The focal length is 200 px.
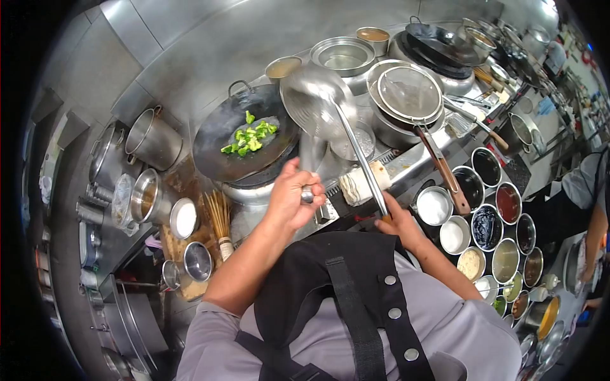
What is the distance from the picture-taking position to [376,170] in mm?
602

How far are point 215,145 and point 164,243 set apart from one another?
0.527m

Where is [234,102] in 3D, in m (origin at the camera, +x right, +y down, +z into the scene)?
(-0.368, -0.354, 0.707)

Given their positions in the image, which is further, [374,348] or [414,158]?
[414,158]

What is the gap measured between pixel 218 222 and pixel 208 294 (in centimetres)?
39.3

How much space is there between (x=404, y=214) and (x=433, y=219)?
21.8 centimetres

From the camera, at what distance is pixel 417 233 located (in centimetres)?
38.0

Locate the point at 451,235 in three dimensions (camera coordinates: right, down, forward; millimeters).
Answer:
(418, 156, 523)

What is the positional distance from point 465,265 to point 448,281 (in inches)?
10.60

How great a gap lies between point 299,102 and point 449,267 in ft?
1.859

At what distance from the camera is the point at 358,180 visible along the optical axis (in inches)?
23.52

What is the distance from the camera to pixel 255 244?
0.974 ft

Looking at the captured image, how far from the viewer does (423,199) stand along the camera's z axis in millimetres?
545

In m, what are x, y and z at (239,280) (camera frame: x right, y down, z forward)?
(-0.140, 0.157, 0.281)

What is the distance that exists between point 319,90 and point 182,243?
78.1cm

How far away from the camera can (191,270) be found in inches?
22.39

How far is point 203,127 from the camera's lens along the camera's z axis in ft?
2.060

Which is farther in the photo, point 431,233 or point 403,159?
point 403,159

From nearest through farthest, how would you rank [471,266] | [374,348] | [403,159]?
[374,348]
[471,266]
[403,159]

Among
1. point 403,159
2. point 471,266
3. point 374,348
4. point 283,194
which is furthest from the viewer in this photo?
point 403,159

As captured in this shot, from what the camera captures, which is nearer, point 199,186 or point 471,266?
point 471,266

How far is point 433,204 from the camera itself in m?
0.542

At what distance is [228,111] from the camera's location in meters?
0.692
